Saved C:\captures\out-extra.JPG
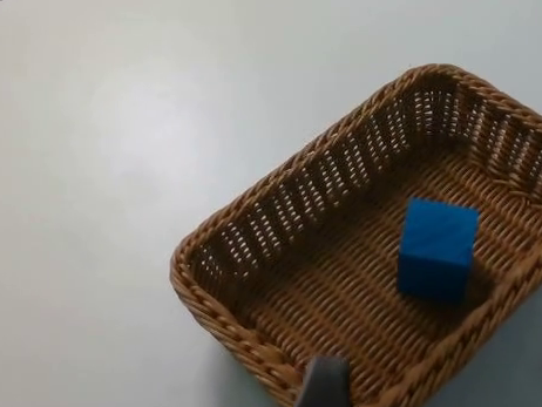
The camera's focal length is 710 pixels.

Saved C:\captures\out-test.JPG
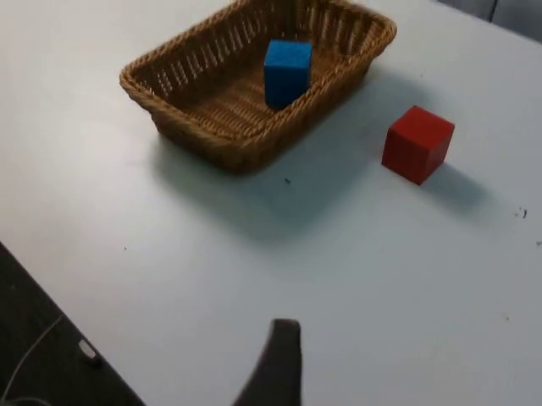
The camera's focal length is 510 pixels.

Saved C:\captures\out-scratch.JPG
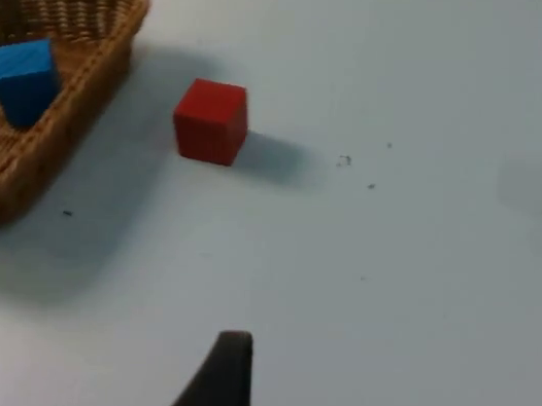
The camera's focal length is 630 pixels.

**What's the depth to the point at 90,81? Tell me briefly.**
The point at 90,81 sits about 54.6 centimeters away.

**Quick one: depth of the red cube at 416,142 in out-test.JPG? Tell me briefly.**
It's roughly 51.2 centimeters from the lens.

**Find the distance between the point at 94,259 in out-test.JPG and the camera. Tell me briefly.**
Maybe 48.5 centimeters.

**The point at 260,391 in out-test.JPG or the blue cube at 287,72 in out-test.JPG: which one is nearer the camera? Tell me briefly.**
It looks like the point at 260,391 in out-test.JPG is nearer.

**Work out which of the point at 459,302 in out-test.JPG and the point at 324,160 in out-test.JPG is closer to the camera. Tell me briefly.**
That's the point at 459,302 in out-test.JPG.

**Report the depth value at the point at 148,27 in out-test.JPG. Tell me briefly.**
Estimated at 75.5 centimeters.

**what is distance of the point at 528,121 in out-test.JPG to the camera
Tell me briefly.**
I'd say 61.0 centimeters.

